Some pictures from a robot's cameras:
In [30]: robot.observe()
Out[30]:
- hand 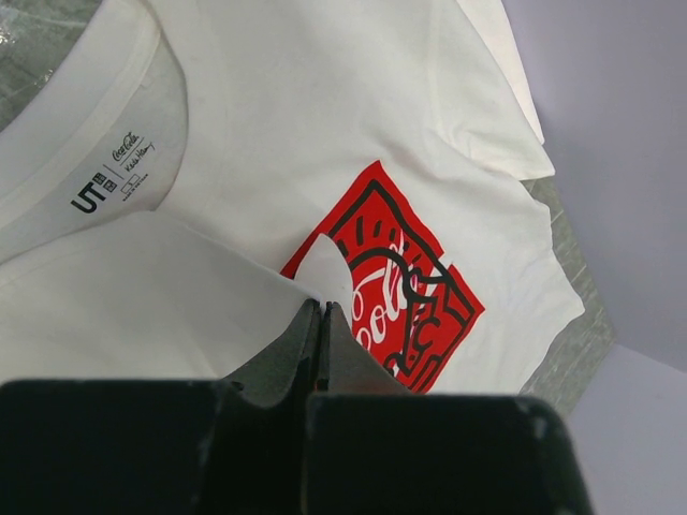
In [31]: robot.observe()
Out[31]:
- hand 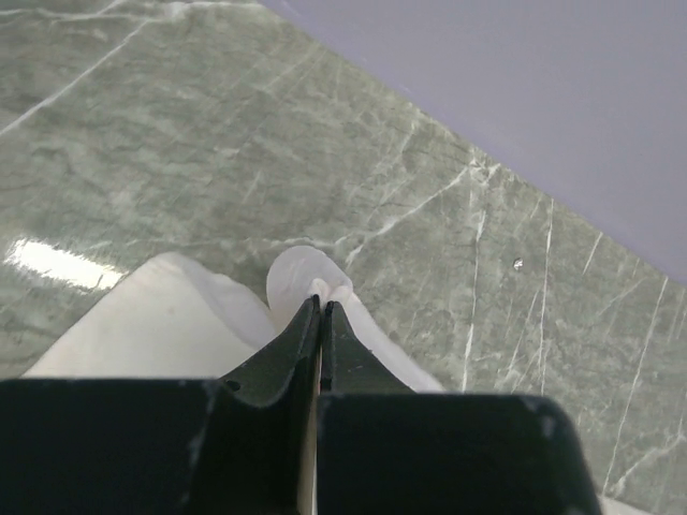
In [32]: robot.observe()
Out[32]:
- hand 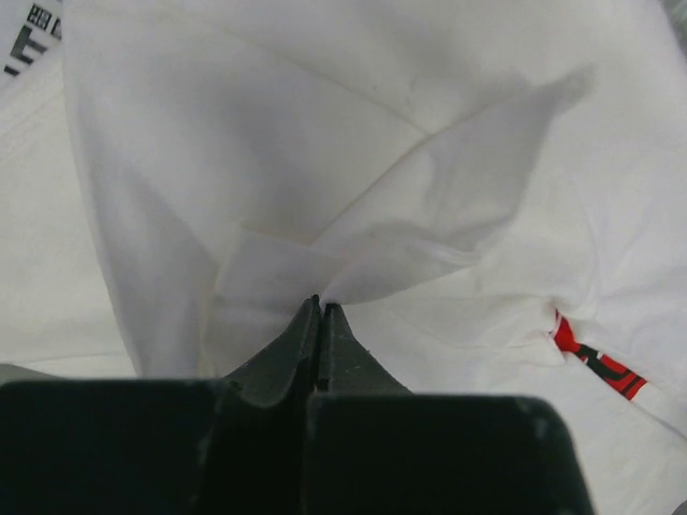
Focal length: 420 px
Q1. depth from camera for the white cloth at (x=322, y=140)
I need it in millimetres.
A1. 150

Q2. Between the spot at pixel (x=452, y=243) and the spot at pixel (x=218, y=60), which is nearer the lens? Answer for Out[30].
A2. spot at pixel (x=218, y=60)

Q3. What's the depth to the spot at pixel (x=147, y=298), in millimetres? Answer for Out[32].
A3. 159

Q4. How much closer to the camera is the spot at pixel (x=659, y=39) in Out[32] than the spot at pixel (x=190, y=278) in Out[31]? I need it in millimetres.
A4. 117

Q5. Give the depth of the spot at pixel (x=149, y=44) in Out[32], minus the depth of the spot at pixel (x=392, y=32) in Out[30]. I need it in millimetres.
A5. -164

